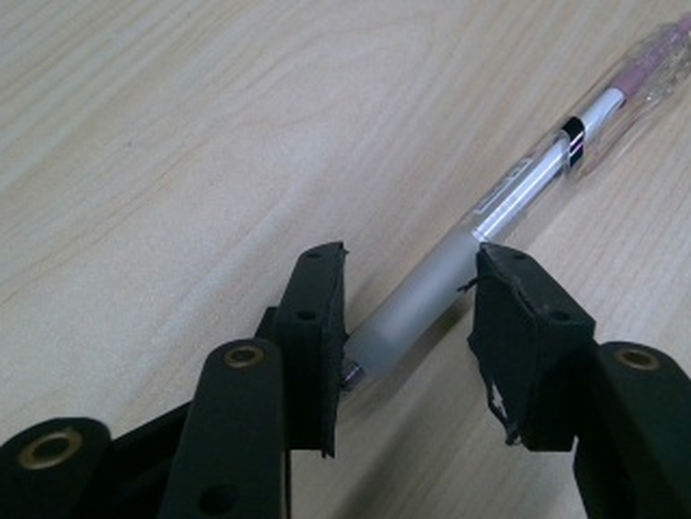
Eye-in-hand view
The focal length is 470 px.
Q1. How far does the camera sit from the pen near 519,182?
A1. 11.7 centimeters

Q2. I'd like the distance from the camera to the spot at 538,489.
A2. 9.9 centimeters

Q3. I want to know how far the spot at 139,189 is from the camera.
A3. 12.9 centimeters

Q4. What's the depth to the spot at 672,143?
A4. 12.3 centimeters

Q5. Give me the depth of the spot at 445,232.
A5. 11.9 centimeters

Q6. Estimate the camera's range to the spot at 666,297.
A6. 11.0 centimeters

